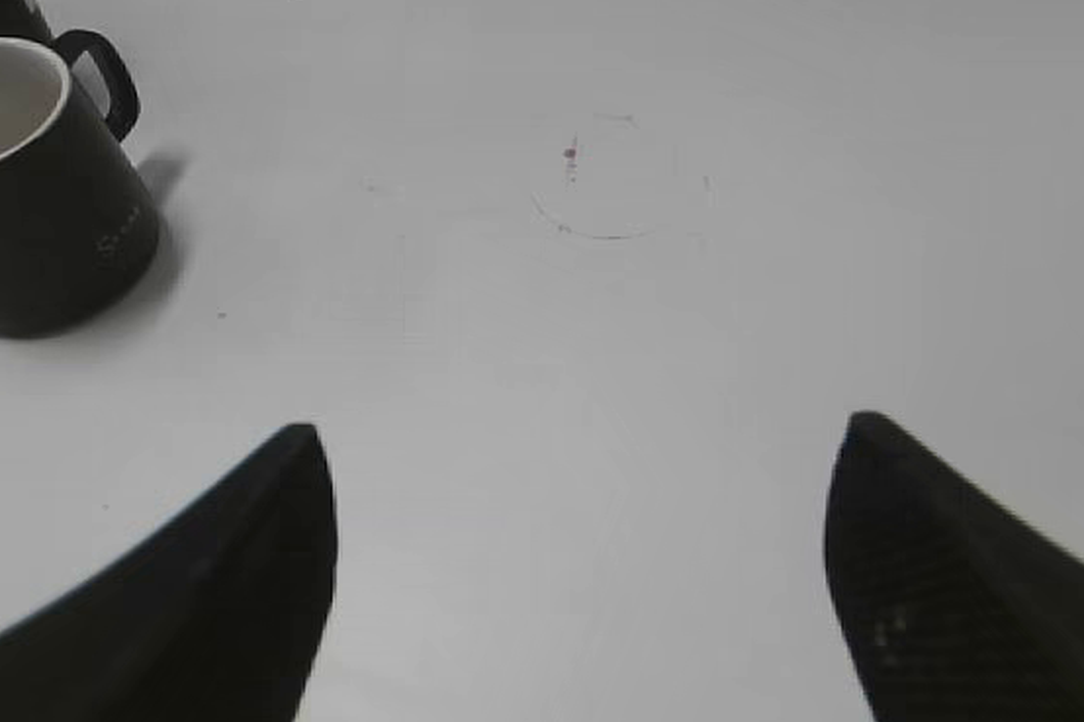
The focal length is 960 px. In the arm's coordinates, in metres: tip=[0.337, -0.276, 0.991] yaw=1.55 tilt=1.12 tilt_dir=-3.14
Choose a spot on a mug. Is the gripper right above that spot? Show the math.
Mug: pixel (65, 225)
Where the gripper would land: below the image
Offset right in the image ≈ -0.199 m
Offset up in the image ≈ 0.201 m
Image right, in the arm's axes = (cos(yaw), sin(yaw)) = (cos(1.55), sin(1.55)) = (0.021, 1.000)
Image up, in the arm's axes = (-sin(yaw), cos(yaw)) = (-1.000, 0.021)
Move = offset right · image right + offset up · image up = -0.199 · (0.021, 1.000) + 0.201 · (-1.000, 0.021) = (-0.205, -0.195) m
Goal = tip + move = (0.337, -0.276) + (-0.205, -0.195) = (0.132, -0.471) m
Distance to move = √((-0.205)² + (-0.195)²) = 0.283 m
Lined up (within 0.02 m)? 0.283 ≥ 0.02, so no
